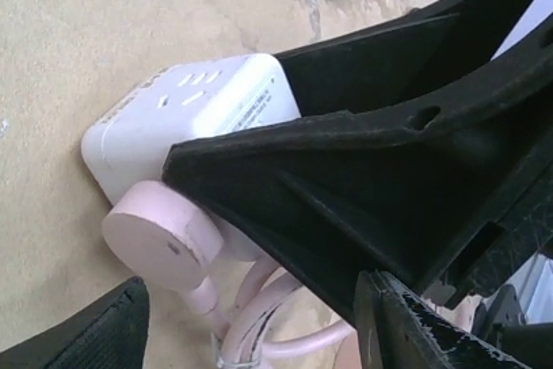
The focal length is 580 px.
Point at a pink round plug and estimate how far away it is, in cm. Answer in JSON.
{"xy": [161, 235], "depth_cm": 17.2}
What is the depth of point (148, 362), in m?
0.218
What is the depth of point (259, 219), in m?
0.172
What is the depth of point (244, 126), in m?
0.186
